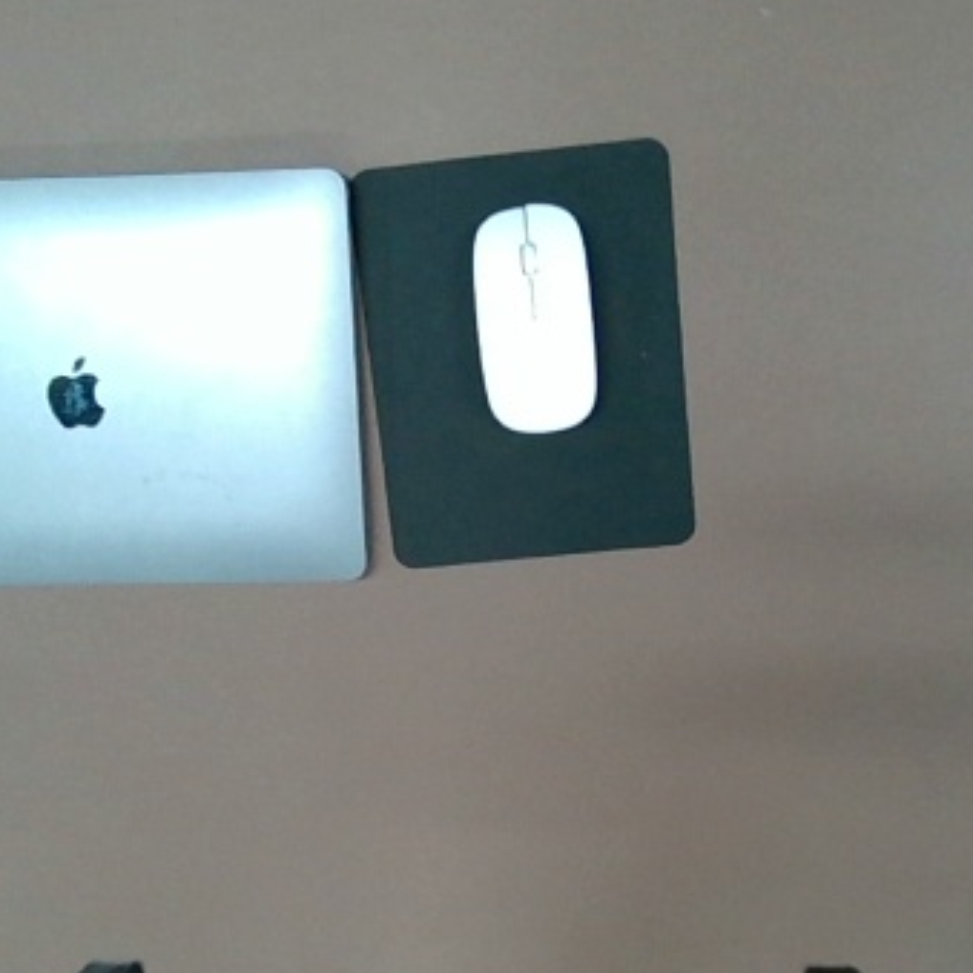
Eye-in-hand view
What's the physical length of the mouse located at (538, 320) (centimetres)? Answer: 11.2 centimetres end to end.
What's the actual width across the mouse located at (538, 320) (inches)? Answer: Probably around 2.3 inches.
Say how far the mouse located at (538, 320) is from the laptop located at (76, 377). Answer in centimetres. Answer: They're about 24.5 centimetres apart.
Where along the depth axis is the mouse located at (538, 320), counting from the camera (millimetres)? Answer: 569 millimetres.
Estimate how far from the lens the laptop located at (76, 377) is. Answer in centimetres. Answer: Its depth is about 58.2 centimetres.
